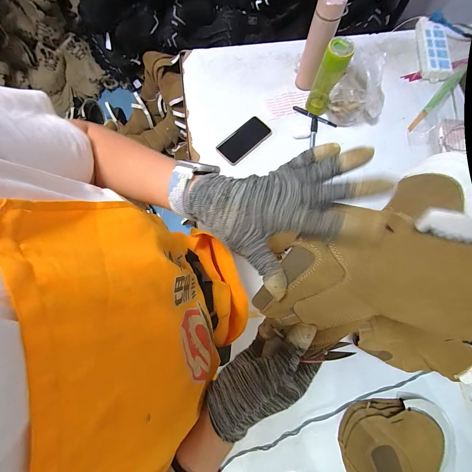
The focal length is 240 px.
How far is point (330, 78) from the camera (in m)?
0.616
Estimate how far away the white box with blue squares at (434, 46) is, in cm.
78.0
